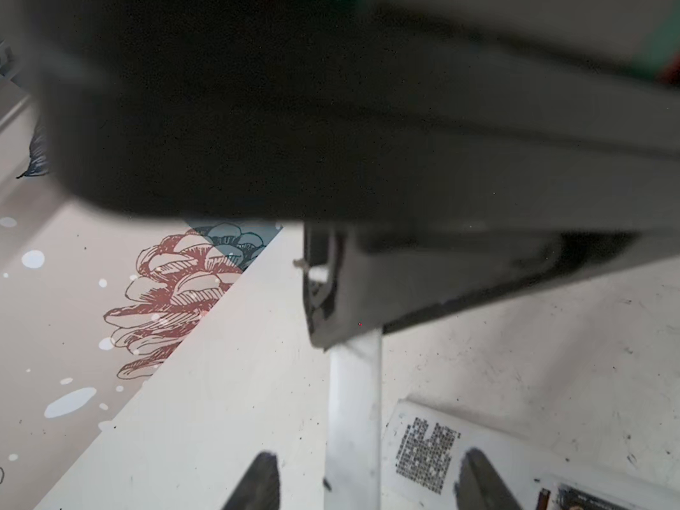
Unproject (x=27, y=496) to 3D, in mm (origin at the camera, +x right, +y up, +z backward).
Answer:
(-433, -311, -652)

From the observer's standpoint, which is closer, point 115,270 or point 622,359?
point 622,359

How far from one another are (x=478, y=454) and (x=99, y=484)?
0.580m

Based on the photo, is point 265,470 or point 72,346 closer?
point 265,470

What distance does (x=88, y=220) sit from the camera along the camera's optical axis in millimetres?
581

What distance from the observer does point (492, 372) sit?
0.907ft

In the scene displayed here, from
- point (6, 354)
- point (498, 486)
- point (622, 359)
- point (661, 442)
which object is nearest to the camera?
point (498, 486)

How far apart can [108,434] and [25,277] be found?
0.218m

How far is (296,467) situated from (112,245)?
0.407m

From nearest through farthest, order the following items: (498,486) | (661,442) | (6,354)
(498,486) → (661,442) → (6,354)

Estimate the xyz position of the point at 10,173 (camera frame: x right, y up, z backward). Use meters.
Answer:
(-0.393, 0.094, -0.536)

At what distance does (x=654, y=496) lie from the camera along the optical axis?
175 mm

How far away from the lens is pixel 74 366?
62.6 centimetres

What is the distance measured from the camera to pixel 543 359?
0.258 m

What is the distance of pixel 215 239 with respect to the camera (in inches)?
25.37

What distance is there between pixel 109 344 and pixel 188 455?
261mm

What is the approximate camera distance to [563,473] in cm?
20.2

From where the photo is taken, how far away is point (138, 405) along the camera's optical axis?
0.601 meters

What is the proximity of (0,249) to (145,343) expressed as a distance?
0.682 ft

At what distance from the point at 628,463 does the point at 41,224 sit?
0.638 m

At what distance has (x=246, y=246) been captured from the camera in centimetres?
66.2

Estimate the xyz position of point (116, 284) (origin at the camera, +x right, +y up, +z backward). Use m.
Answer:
(-0.304, -0.034, -0.615)
